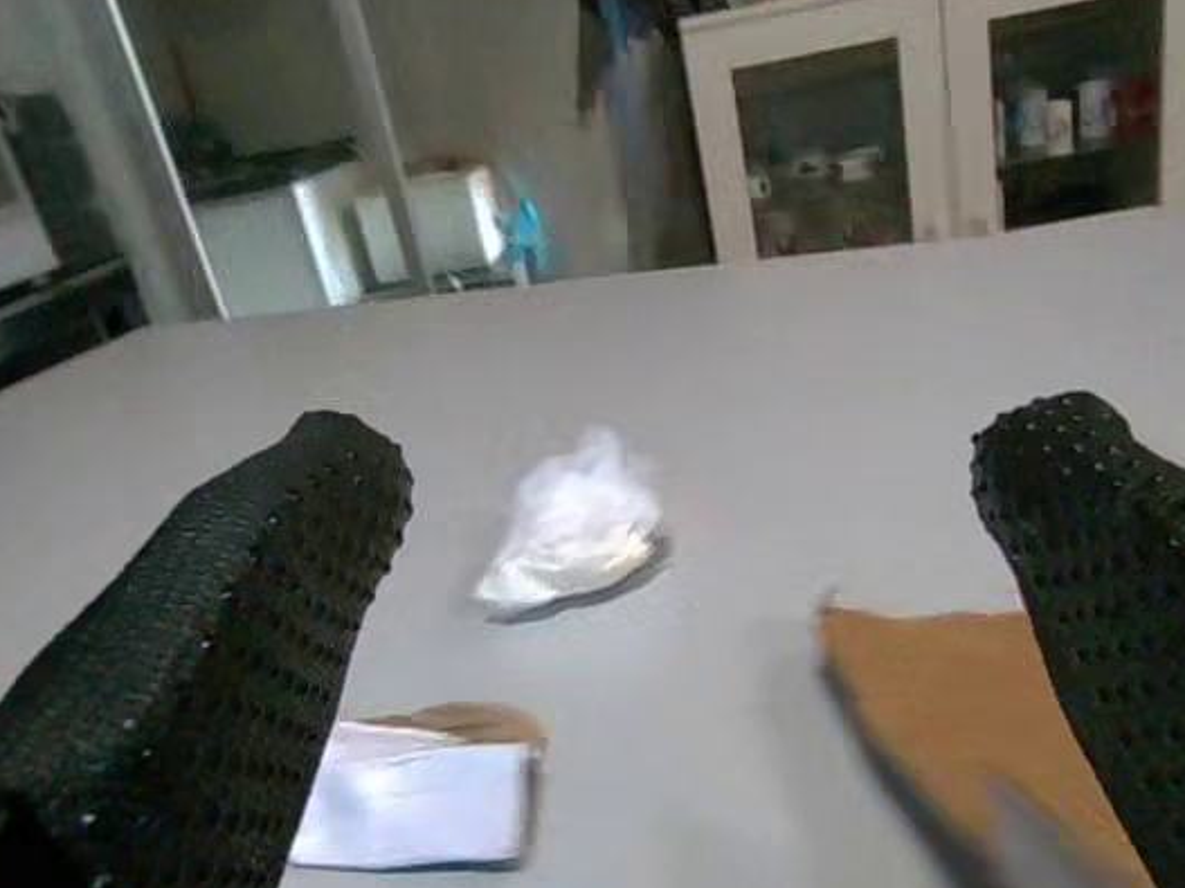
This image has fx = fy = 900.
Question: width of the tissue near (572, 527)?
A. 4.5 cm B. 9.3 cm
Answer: A

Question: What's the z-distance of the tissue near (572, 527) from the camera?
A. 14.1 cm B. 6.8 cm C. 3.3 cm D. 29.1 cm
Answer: D

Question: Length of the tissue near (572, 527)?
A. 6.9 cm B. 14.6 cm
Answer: A

